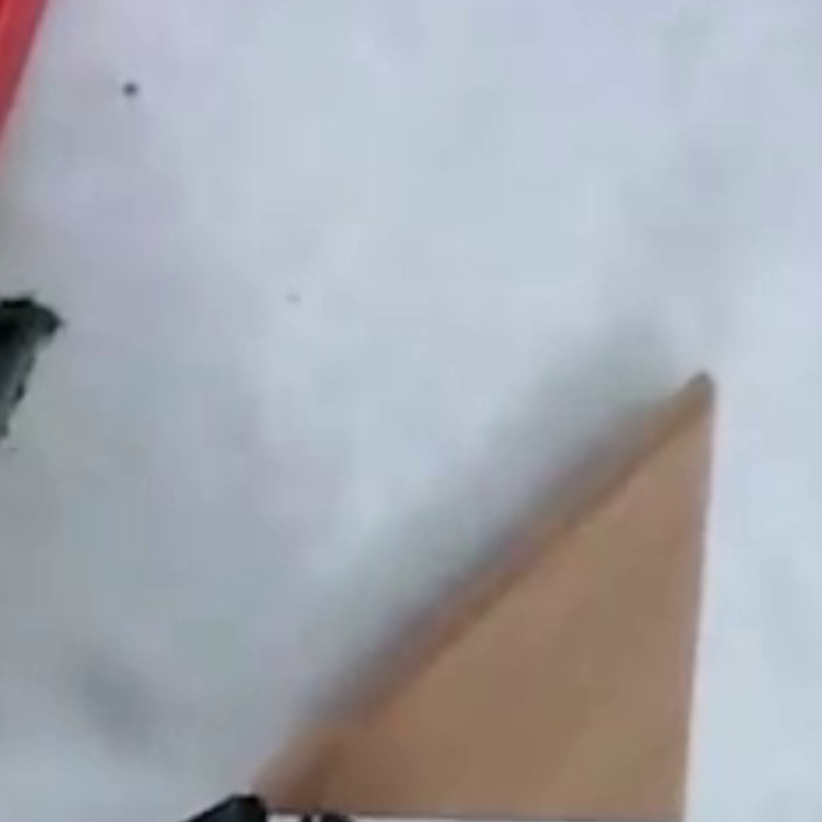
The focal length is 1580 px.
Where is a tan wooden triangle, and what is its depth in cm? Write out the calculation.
Position in the image: (554, 676)
Edge pixels: (474, 575), (684, 809)
Apparent size = √((684 − 474)² + (809 − 575)²) = 314 px
True size ≈ 2.7 cm
Distance from the camera = focal length × true size ÷ apparent size = 1580 × 2.7 ÷ 314 = 13.6 cm
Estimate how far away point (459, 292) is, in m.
0.13
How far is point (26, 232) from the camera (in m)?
0.13
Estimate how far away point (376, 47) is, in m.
0.13
